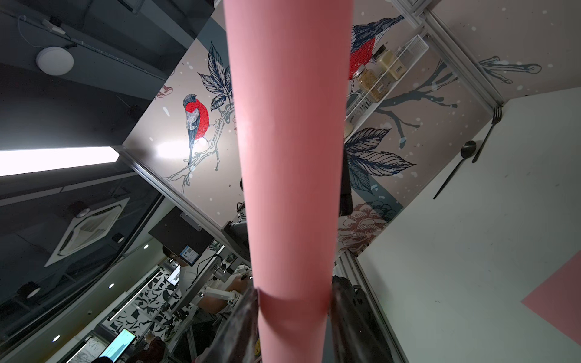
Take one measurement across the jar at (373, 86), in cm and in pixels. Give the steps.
Actual size ~ 11.3 cm
Endpoints: (357, 70), (383, 96)
Size in the image = sqrt((383 - 357)**2 + (96 - 70)**2) = 37 px
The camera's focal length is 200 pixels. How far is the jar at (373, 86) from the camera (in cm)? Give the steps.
Distance from the camera = focal length * actual size / size in the image = 200 * 11.3 / 37 = 61.1 cm
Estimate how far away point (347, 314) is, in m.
0.080
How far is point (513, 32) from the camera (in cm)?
54.7
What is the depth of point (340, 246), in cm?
85.4
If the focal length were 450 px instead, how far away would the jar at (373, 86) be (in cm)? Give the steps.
Distance from the camera = focal length * actual size / size in the image = 450 * 11.3 / 37 = 137.4 cm
